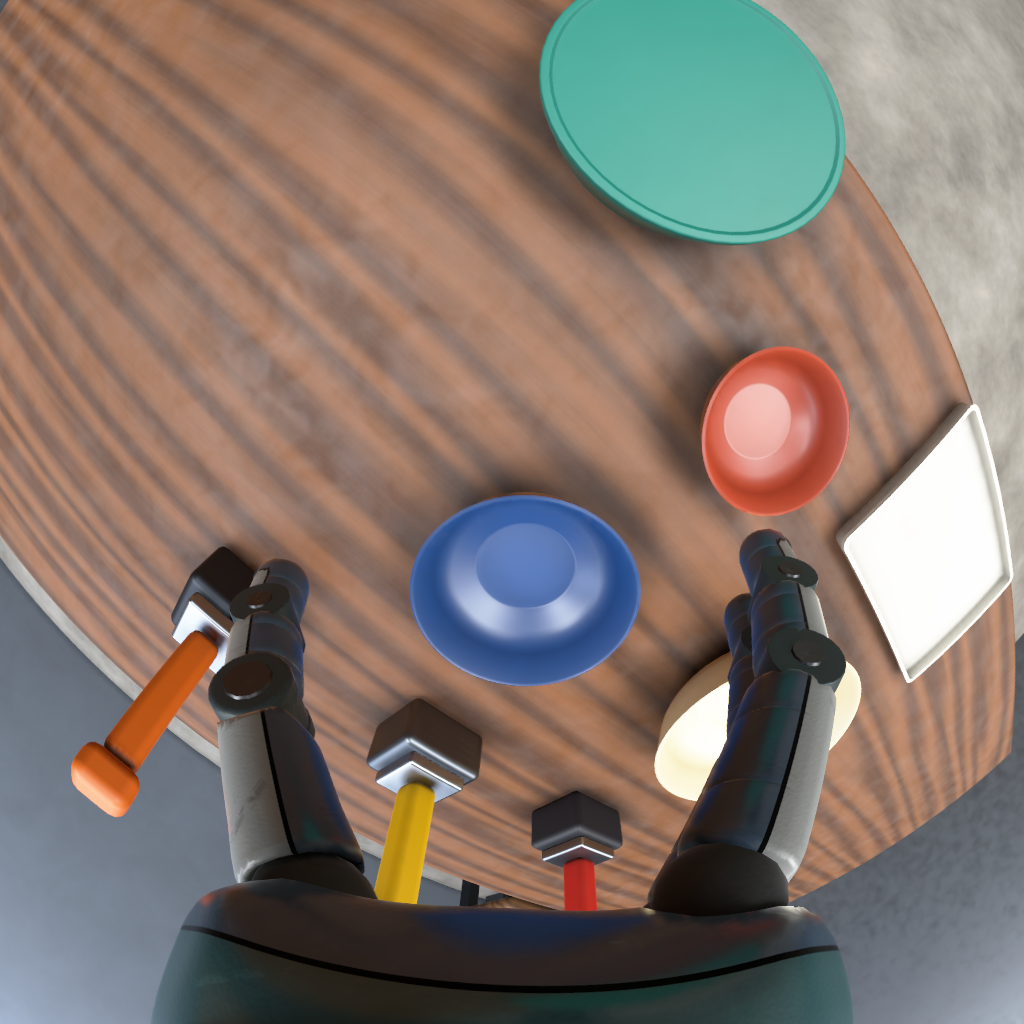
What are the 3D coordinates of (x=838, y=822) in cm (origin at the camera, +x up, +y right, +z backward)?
(-52.5, 55.2, -54.4)

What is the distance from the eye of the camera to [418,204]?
0.247m

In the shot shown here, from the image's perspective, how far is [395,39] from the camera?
194 mm

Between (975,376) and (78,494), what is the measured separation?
2.142 metres

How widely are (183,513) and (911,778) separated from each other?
3.511ft

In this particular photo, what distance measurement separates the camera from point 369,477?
0.324m

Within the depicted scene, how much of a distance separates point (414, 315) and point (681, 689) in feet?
1.151

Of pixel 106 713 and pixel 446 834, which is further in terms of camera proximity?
pixel 106 713

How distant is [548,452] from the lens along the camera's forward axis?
1.023ft

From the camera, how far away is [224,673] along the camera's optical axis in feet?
0.242

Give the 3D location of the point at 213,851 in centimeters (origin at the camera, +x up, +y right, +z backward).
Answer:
(-166.0, -145.9, -156.9)

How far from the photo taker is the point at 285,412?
1.002 feet

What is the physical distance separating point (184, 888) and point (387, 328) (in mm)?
2556

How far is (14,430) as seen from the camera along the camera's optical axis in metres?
0.313

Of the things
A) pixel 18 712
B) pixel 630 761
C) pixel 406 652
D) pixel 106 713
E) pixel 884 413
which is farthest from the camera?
pixel 106 713

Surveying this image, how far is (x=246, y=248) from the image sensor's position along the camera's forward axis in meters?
0.256

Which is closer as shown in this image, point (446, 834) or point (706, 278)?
point (706, 278)

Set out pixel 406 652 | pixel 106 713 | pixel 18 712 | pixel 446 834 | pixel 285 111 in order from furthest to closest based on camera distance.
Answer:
pixel 106 713, pixel 18 712, pixel 446 834, pixel 406 652, pixel 285 111

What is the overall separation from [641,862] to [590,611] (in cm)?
52.4

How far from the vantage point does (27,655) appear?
1393 millimetres

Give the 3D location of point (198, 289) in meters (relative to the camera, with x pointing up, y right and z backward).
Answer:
(0.162, -0.229, -0.267)

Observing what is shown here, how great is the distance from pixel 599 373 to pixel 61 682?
2.760m

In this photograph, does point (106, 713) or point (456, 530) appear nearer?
point (456, 530)
